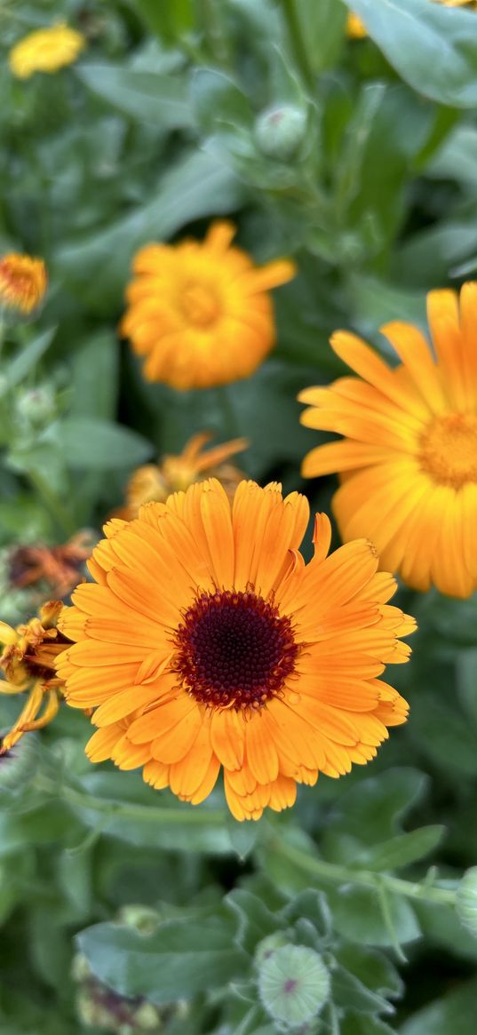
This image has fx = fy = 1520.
**Question:** How much is the width of the small yellow flower at (202, 309)? Roughly is fine.
**Answer:** 46 millimetres

**Question:** Grasp planning: width of the flower disc florets at (234, 649)? Roughly is fine.
**Answer:** 22 millimetres

**Question:** Is the orange flower petal tips at (234, 647) small enough across to fit a 38 millimetres opening? True or false?
**Answer:** False

**Question:** Of the two, the green leaf at (147, 226) and the orange flower petal tips at (234, 647), which one is farther back?
**Answer:** The green leaf

**Question:** Any idea how far the small yellow flower at (202, 309) is from the orange flower petal tips at (234, 647)? Roughly is fine.
**Answer:** 141 millimetres

